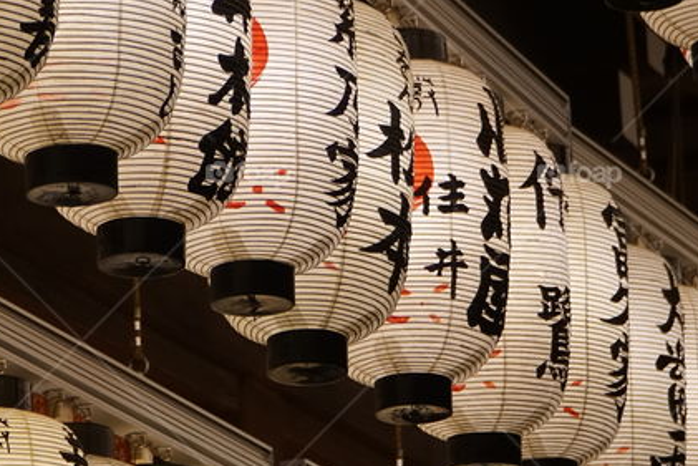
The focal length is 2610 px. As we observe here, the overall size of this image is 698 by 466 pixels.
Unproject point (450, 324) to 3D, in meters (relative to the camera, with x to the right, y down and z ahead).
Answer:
(0.21, 0.19, 5.58)

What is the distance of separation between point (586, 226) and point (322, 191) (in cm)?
154

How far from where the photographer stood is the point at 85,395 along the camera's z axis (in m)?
5.70

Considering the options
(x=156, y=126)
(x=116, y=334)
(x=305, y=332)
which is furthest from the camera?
(x=116, y=334)

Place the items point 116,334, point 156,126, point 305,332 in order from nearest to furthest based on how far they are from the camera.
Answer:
point 156,126, point 305,332, point 116,334

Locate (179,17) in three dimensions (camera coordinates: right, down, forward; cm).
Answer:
(-29, -37, 449)

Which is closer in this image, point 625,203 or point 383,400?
point 383,400

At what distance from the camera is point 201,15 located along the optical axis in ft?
15.5

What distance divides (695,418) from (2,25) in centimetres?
326

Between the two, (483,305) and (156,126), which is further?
(483,305)

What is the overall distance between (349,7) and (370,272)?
533mm

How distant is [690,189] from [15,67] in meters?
9.06

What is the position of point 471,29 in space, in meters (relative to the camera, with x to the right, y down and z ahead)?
(0.32, -0.53, 6.78)

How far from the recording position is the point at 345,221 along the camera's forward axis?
5.03m

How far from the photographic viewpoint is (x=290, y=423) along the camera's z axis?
25.2 feet

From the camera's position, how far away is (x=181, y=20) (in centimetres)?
449

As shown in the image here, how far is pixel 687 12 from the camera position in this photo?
20.6ft

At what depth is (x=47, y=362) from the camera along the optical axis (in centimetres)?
555

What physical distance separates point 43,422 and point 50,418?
0.49 ft

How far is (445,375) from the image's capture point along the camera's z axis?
222 inches

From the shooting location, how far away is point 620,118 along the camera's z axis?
9324mm

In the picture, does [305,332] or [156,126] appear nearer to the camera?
[156,126]

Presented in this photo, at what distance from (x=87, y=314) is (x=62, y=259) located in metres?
0.16
